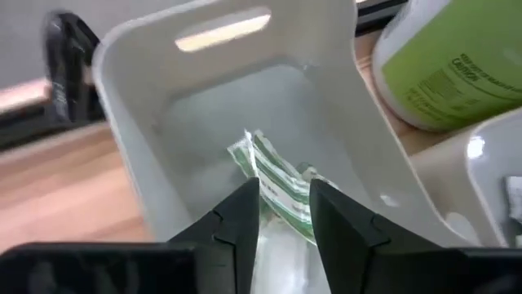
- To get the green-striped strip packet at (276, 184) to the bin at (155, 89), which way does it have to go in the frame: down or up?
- Up.
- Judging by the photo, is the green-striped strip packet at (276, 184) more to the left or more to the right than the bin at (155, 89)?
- Right.
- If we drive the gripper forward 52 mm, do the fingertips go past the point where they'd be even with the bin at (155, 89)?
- No.
